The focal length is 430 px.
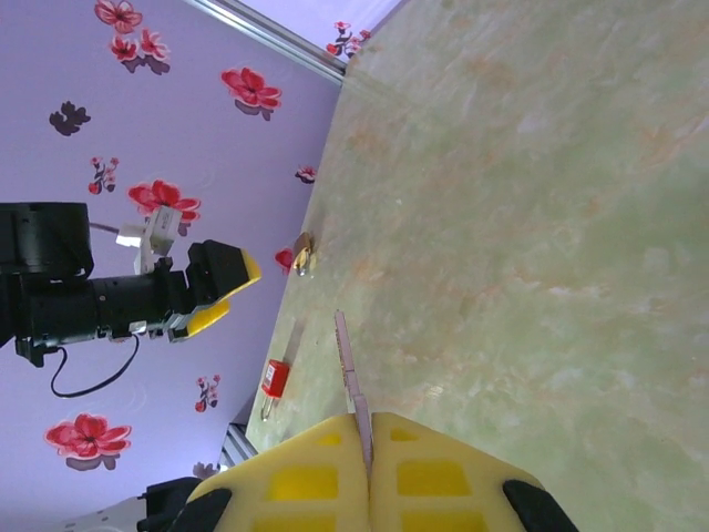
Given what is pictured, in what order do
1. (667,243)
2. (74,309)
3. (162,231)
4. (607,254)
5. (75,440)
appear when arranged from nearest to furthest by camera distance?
(667,243) → (607,254) → (74,309) → (162,231) → (75,440)

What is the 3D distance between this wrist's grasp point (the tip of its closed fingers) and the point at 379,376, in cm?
33.9

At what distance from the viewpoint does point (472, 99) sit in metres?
0.425

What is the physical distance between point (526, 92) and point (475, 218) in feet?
0.370

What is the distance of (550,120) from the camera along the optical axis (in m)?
0.327

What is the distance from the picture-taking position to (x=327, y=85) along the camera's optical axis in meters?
0.900

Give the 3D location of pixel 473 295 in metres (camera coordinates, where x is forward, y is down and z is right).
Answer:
(0.344, 0.023, 0.092)

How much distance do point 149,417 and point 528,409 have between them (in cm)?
66.9

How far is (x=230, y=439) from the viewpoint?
752 millimetres

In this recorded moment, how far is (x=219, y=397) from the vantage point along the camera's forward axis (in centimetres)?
77.9

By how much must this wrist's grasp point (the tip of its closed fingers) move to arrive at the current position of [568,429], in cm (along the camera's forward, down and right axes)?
(15.1, 5.6, 11.9)

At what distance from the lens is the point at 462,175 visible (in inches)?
15.84

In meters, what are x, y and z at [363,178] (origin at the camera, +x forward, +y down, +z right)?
(0.595, -0.121, 0.009)

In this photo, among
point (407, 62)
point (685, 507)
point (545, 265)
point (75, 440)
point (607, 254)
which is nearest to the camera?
point (685, 507)

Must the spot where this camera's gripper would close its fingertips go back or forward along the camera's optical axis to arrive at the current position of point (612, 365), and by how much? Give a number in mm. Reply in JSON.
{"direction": "forward", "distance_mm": 142}

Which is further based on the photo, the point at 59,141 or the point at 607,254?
the point at 59,141

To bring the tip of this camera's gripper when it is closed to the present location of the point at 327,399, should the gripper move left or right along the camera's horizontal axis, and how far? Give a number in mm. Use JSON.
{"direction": "left", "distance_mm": 37}

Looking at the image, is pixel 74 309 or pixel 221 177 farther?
pixel 221 177

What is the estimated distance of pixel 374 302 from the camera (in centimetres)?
47.1

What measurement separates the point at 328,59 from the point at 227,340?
1.945 ft

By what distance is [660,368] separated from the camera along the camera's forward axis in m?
0.213

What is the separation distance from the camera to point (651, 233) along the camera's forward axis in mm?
237

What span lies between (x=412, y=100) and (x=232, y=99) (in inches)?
16.62

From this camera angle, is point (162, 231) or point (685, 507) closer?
point (685, 507)

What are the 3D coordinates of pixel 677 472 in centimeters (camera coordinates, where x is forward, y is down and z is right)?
(19.5, 9.4, 14.6)

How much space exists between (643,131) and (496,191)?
4.50 inches

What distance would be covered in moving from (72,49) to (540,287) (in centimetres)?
79.7
